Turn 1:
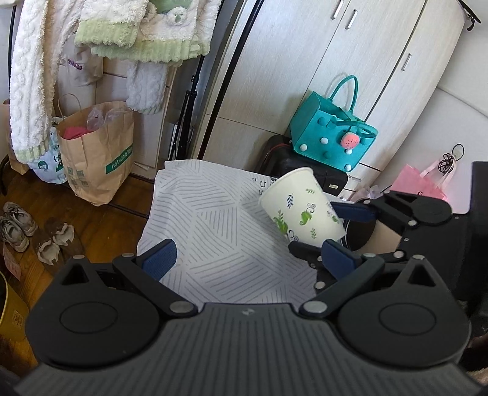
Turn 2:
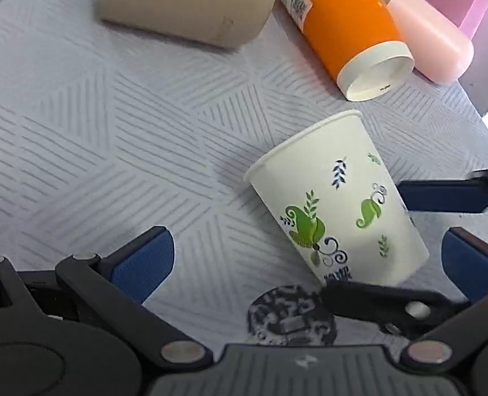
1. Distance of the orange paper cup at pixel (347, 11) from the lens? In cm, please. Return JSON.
{"result_cm": 27.4}
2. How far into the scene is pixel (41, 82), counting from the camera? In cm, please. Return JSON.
{"result_cm": 21.1}
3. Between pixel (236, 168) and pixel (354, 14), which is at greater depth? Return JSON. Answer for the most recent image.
{"result": "pixel (354, 14)"}
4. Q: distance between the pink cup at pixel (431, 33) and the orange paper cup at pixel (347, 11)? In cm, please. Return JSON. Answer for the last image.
{"result_cm": 12.2}
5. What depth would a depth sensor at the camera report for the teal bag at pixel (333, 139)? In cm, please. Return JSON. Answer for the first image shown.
{"result_cm": 77.1}
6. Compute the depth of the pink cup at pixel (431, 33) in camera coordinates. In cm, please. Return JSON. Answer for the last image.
{"result_cm": 34.1}
